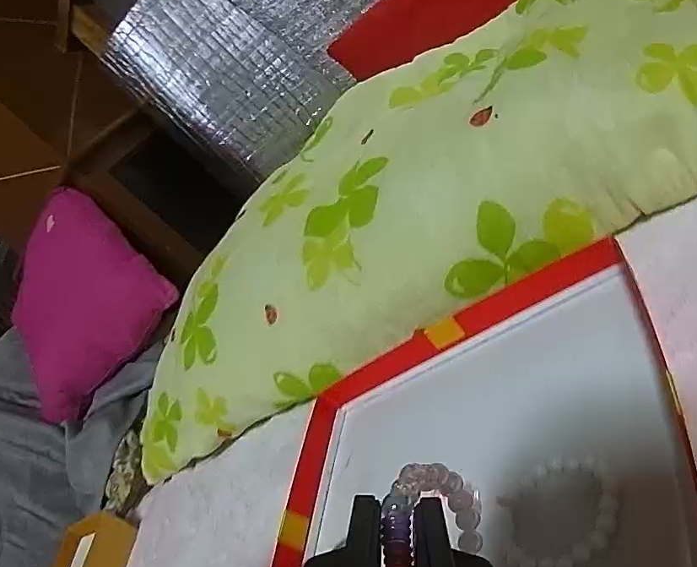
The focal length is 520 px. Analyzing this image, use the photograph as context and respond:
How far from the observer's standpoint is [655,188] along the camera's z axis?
0.296m

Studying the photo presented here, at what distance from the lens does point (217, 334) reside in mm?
534

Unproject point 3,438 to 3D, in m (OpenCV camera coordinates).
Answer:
(-0.671, 0.260, 0.805)

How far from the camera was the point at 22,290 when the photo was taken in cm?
97.5

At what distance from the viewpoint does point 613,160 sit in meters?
0.300

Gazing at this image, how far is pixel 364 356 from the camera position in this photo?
0.436 metres

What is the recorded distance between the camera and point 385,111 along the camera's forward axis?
21.80 inches

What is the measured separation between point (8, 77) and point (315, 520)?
1.079 metres

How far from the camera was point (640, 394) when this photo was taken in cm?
22.8

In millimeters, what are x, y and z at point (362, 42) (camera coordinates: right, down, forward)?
(16, -411, 814)

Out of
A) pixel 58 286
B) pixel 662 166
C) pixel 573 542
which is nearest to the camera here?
pixel 573 542

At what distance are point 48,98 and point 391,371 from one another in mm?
987

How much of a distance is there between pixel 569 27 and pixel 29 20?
119.7 centimetres

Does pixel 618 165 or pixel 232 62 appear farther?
pixel 232 62

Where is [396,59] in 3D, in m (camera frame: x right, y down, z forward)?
(0.070, -0.369, 0.793)

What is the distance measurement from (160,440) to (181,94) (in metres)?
0.716

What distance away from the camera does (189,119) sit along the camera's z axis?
1.035 m

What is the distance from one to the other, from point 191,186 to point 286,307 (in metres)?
0.738

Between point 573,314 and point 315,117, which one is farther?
point 315,117

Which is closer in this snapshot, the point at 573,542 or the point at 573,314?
the point at 573,542

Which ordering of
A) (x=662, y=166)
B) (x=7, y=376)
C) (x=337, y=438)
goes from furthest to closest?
(x=7, y=376), (x=337, y=438), (x=662, y=166)

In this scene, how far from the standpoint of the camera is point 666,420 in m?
0.207

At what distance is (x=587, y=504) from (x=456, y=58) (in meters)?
0.503
